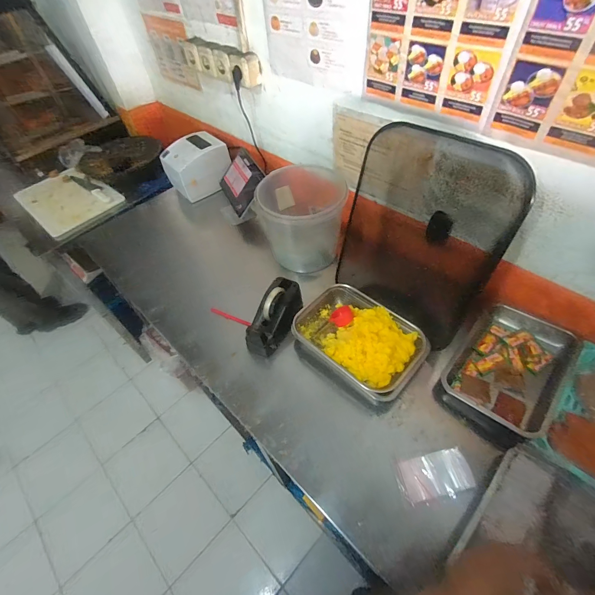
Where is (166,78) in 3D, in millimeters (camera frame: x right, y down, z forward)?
(-536, -894, 1319)

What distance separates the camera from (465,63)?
0.584 metres

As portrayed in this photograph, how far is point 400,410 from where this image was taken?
2.346ft

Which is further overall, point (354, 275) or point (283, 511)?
point (283, 511)

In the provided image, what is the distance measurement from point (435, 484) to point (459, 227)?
1.870 feet

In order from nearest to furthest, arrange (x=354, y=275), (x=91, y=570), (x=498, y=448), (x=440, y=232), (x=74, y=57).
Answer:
(x=498, y=448) < (x=440, y=232) < (x=354, y=275) < (x=91, y=570) < (x=74, y=57)

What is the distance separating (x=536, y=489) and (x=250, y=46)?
122.7 cm

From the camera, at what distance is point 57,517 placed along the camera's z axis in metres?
1.293

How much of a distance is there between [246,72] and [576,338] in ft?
3.557

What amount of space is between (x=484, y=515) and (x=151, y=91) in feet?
6.011

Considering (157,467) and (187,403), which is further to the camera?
(187,403)

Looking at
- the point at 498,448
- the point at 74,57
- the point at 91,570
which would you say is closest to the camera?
the point at 498,448

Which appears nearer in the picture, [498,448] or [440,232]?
[498,448]

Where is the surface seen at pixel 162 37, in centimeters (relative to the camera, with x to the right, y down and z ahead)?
(-48.2, -92.9, 115.3)

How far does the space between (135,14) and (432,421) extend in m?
1.741

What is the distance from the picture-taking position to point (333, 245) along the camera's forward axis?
974 mm

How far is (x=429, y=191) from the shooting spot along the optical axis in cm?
79.2

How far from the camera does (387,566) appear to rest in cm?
55.4

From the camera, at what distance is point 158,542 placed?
4.067 feet

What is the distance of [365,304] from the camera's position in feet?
2.791

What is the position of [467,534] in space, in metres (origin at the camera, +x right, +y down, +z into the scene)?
(0.296, 0.413, 0.562)

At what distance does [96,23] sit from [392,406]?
1.684 meters

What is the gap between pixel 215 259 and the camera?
5.769 feet
